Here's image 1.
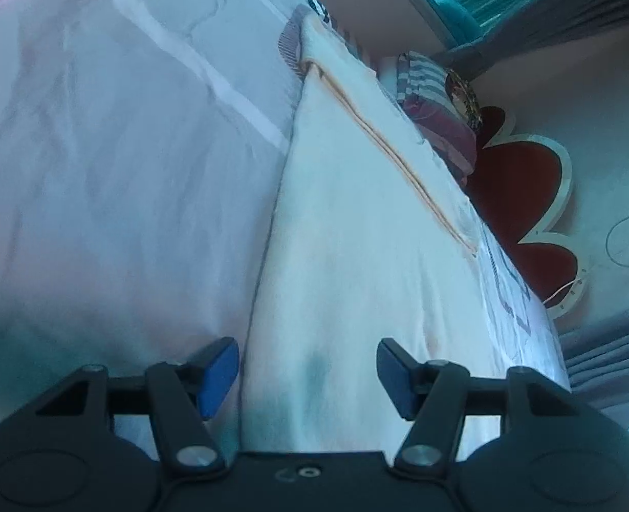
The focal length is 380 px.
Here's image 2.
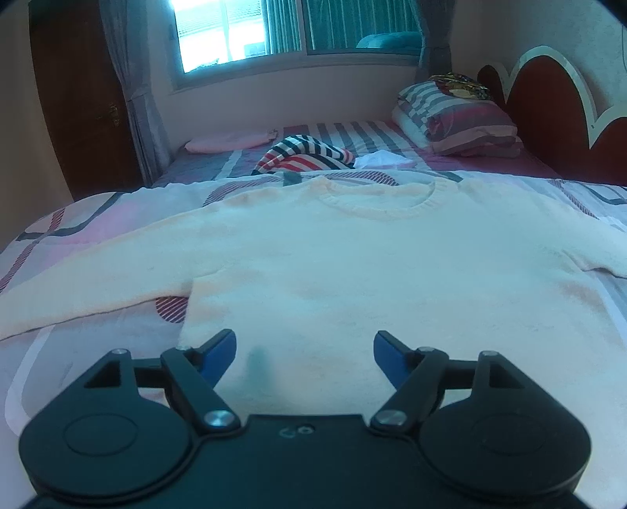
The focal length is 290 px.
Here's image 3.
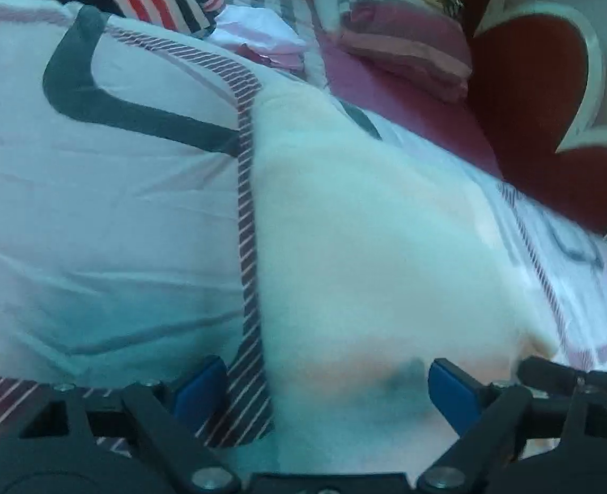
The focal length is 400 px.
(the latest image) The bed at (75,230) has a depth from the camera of 14.5 cm.
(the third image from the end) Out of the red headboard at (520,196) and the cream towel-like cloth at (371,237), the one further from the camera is the red headboard.
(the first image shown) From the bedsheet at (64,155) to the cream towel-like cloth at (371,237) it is 22.5 cm.
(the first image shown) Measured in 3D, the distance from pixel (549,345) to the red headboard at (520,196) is 84.5 cm.
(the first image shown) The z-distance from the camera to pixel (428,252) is 39.4 cm.
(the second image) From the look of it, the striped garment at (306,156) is 78.8 cm from the camera.
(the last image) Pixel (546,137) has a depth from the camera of 109.2 cm.
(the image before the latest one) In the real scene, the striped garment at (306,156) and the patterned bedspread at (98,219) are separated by 58.4 cm, point to point.
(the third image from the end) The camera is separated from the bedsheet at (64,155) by 11.2 cm.
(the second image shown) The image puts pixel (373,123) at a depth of 155.2 cm.
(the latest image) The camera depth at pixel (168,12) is 54.0 cm.
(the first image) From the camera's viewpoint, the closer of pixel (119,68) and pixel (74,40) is pixel (74,40).
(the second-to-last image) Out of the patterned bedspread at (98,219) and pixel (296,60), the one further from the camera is pixel (296,60).
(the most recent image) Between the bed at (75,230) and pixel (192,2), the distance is 58.7 cm.
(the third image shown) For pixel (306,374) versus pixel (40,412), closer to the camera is pixel (40,412).
